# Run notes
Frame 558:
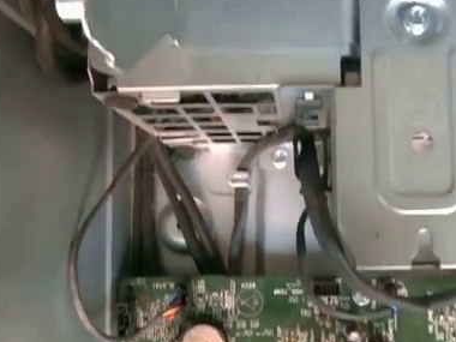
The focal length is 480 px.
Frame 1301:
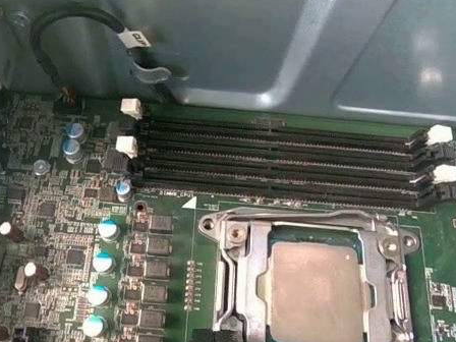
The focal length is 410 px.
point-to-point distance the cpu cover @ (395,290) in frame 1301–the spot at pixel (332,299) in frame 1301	3.0 cm
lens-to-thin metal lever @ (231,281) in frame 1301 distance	17.2 cm
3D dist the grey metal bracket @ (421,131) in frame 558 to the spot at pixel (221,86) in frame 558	6.0 cm
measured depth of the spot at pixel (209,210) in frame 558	23.8 cm
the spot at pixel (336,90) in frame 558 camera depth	13.7 cm
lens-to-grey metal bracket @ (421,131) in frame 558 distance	13.1 cm
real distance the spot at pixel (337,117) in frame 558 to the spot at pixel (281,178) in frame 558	9.8 cm
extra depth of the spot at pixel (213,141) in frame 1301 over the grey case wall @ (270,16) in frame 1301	3.8 cm
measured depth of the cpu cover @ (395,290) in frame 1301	18.0 cm
